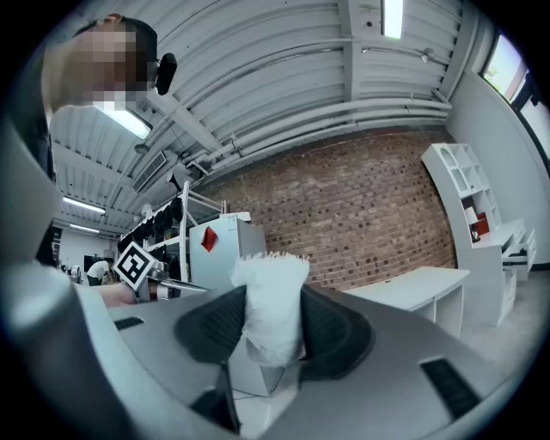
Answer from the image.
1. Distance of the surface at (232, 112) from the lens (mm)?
1300 millimeters.
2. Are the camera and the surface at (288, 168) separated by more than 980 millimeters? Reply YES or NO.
YES.
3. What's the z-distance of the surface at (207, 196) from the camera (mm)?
1897 millimeters.
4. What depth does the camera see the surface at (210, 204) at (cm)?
150.0 centimeters.
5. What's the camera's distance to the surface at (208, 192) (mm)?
1909 millimeters.
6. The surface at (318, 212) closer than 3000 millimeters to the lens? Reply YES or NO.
YES.
